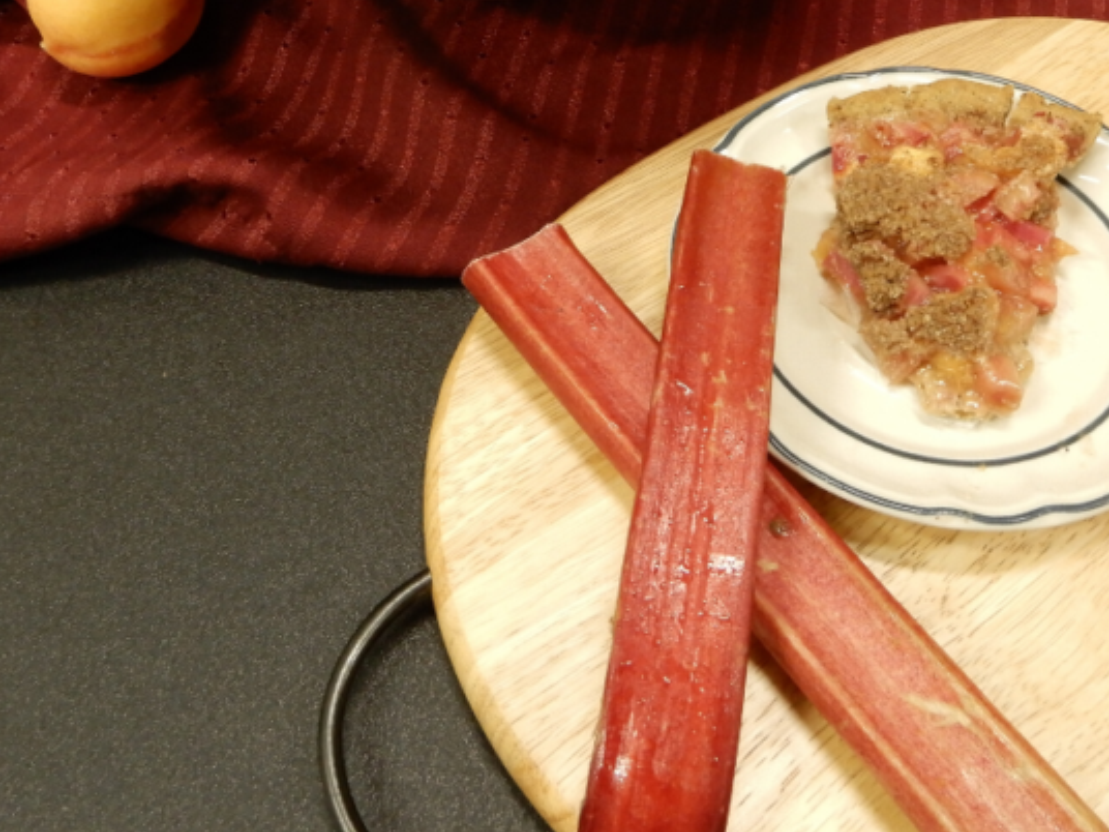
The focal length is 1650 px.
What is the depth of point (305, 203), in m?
0.571
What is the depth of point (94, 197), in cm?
56.4
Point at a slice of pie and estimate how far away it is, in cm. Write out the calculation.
Pixel: (948, 232)
Edges: (944, 414), (952, 79)
Size in pixels = sqrt((952 - 944)**2 + (414 - 79)**2) = 335 px
True size ~ 9.8 cm
Distance from the camera = focal length * true size / size in pixels = 1650 * 9.8 / 335 = 48.3 cm
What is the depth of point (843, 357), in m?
0.481
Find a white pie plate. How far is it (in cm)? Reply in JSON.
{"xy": [1085, 346], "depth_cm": 48.2}
